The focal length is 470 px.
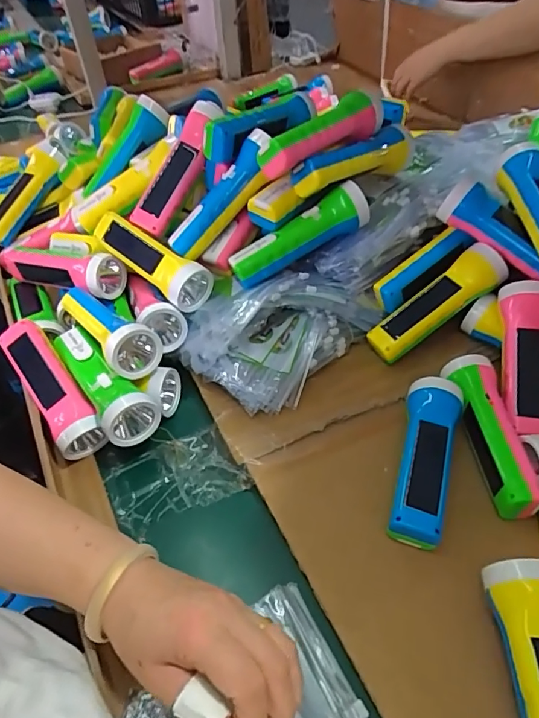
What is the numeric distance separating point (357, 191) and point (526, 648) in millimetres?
448

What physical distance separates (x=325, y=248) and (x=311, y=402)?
0.19 metres

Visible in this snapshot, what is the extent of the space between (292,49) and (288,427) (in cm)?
131.0

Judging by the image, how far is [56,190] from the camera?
28.29 inches

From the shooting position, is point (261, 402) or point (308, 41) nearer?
point (261, 402)

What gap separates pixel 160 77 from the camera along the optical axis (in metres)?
1.22

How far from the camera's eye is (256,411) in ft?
1.62

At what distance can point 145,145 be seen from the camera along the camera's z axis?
2.194 ft

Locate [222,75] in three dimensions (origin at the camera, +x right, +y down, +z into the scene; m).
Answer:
(-0.122, -0.735, 1.255)

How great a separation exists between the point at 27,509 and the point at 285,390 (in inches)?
10.31

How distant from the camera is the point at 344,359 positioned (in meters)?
0.54

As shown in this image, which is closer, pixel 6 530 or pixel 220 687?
pixel 220 687

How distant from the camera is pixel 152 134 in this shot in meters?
0.67

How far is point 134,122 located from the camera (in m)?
0.69

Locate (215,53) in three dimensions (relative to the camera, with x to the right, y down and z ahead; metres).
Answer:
(-0.138, -0.776, 1.233)

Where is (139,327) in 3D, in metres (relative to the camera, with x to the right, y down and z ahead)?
(-0.131, -0.030, 0.474)

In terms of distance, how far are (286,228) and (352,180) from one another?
93 millimetres

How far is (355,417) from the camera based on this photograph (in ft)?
1.62

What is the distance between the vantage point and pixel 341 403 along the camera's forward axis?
1.642 ft

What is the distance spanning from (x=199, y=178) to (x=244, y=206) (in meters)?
0.09

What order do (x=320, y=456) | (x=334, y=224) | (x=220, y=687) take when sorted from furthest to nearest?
(x=334, y=224) > (x=320, y=456) > (x=220, y=687)

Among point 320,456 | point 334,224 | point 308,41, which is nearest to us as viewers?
point 320,456

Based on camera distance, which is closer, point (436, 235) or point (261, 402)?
point (261, 402)
